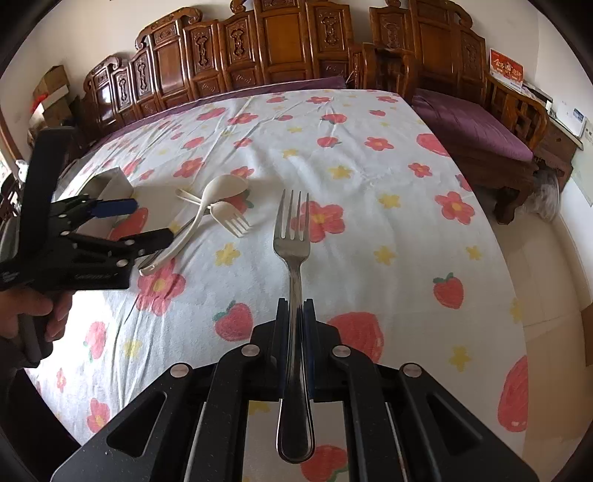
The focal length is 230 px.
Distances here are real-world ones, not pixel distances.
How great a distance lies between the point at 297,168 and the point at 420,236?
0.175m

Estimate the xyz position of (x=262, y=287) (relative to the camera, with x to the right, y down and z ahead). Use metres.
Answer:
(-0.028, 0.032, 0.195)

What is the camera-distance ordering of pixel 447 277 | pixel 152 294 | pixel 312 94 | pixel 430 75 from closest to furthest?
pixel 447 277
pixel 152 294
pixel 312 94
pixel 430 75

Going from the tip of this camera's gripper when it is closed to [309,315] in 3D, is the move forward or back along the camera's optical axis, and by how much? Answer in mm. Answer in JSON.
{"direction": "back", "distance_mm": 24}

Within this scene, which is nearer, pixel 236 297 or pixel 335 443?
pixel 335 443

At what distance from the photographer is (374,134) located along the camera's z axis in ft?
1.077

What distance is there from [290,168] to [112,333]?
11.81 inches

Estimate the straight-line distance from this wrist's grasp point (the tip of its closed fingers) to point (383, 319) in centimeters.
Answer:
8.0

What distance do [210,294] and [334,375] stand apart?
154 mm

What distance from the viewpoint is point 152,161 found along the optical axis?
38.0 cm

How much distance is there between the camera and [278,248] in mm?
146

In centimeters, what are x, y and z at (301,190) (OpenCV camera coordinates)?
(0.7, -6.9, 26.0)

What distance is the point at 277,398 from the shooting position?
0.065 metres

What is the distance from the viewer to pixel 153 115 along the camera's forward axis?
107.0cm

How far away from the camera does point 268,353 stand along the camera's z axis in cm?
8.2

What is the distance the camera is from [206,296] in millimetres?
195

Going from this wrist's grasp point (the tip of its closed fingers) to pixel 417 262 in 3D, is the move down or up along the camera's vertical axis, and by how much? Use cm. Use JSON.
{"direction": "up", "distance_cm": 2.5}

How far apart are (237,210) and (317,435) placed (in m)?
0.220

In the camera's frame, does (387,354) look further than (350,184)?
No

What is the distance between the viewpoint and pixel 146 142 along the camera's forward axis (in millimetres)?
462

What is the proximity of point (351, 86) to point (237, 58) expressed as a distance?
0.645m

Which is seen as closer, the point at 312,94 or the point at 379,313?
the point at 379,313

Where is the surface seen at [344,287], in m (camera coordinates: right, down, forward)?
(0.041, 0.031, 0.186)

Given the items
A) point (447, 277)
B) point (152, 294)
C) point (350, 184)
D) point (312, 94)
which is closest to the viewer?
point (447, 277)

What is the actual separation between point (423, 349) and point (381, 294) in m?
0.060

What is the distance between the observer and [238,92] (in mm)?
928

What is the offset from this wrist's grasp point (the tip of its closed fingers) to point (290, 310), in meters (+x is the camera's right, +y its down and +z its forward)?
(-0.004, -0.005, -0.010)
